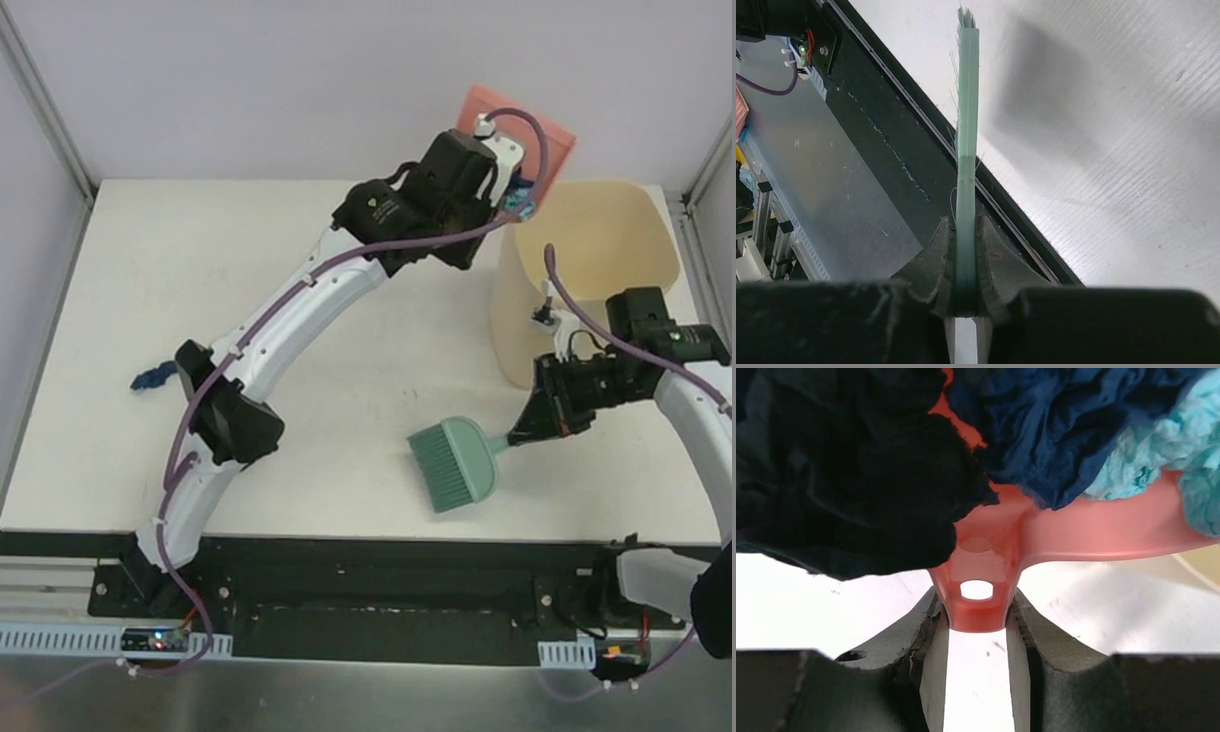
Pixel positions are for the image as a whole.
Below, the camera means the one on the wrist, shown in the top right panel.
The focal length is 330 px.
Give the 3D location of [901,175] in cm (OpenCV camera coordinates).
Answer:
(-10.1, -0.9, 43.3)

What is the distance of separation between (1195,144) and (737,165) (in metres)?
2.83

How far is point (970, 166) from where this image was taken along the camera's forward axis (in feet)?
0.41

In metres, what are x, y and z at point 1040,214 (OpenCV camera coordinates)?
(0.059, 0.031, 0.309)

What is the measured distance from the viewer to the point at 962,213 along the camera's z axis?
122mm

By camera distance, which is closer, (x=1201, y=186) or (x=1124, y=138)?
(x=1201, y=186)

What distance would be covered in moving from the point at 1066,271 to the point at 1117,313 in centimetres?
29.1

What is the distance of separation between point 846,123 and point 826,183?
15.1 centimetres

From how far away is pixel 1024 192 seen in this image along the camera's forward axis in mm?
315

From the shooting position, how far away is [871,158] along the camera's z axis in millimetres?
470

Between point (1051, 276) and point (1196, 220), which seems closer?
point (1196, 220)

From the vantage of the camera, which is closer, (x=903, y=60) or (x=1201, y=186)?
(x=1201, y=186)

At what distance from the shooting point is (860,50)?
436 millimetres

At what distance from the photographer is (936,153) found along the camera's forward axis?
0.38 metres

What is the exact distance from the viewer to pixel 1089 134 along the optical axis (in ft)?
0.86

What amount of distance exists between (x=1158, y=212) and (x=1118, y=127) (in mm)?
68

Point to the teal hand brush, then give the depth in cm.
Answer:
(967,113), 12.8 cm

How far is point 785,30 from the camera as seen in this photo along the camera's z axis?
0.47m
